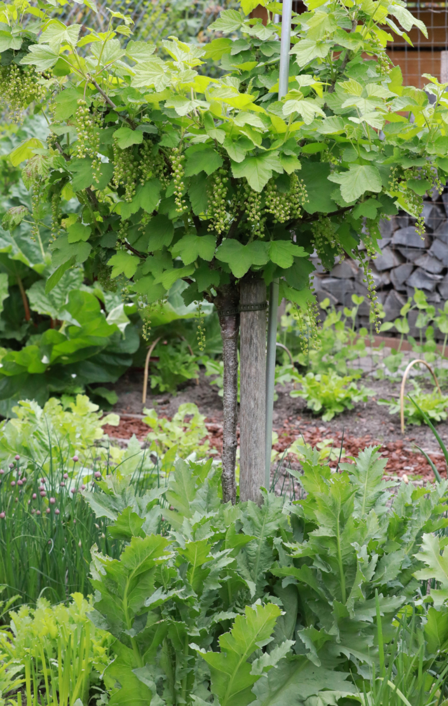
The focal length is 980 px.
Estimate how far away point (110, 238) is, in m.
1.460
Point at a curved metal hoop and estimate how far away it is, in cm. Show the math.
Location: (404, 383)
Opposite edges: (401, 432), (424, 360)
Size in the image = sqrt((424 - 401)^2 + (432 - 360)^2) = 76 px
Actual size ≈ 19.7 cm
Distance = focal length * actual size / size in the image = 980 * 19.7 / 76 = 254.0 cm
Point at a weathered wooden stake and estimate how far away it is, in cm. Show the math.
Location: (253, 389)
Opposite edges: (250, 499), (253, 279)
Size in the image = sqrt((253 - 250)^2 + (499 - 279)^2) = 220 px
Actual size ≈ 34.1 cm
Distance = focal length * actual size / size in the image = 980 * 34.1 / 220 = 151.9 cm
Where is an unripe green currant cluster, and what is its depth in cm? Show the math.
Location: (370, 290)
Opposite edges: (361, 250), (379, 332)
Size in the image = sqrt((379 - 361)^2 + (332 - 250)^2) = 84 px
Actual size ≈ 12.2 cm
Distance = focal length * actual size / size in the image = 980 * 12.2 / 84 = 142.3 cm
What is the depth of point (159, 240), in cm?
141.6
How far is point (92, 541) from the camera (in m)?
1.698
